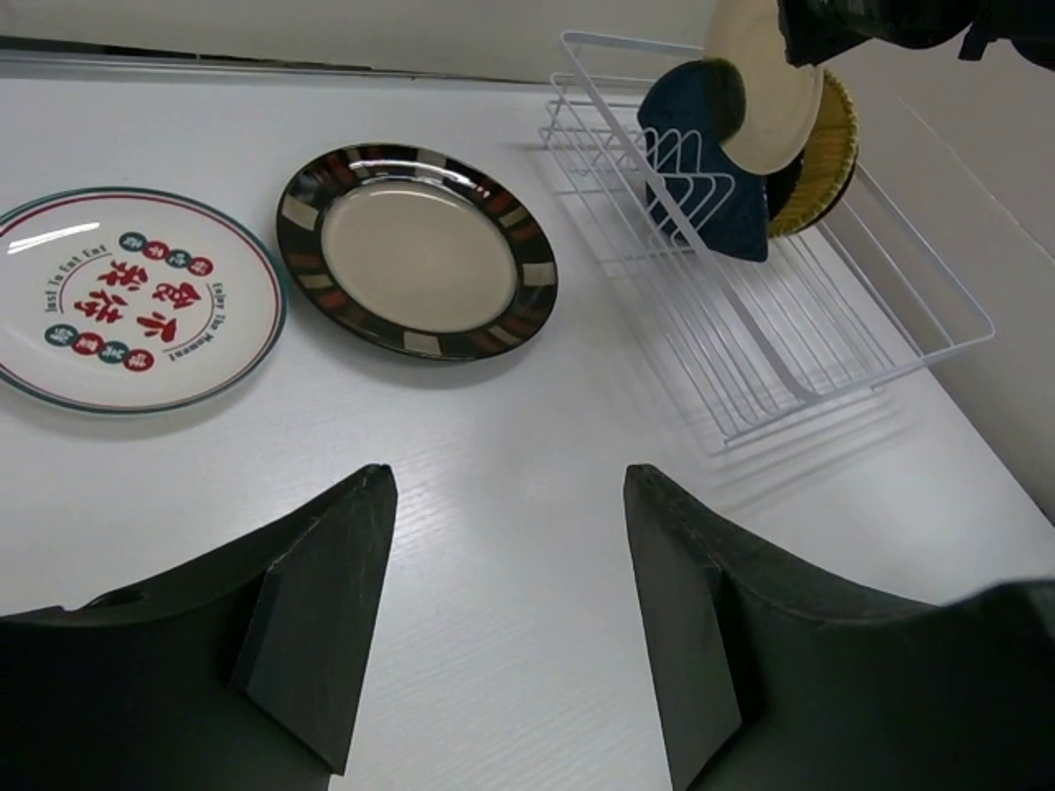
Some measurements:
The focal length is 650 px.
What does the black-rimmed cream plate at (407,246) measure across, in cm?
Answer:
21.9
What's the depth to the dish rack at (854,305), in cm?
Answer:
74.7
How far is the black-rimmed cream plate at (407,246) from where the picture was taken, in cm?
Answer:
51.8
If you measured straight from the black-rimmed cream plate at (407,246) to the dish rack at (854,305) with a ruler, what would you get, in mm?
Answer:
529
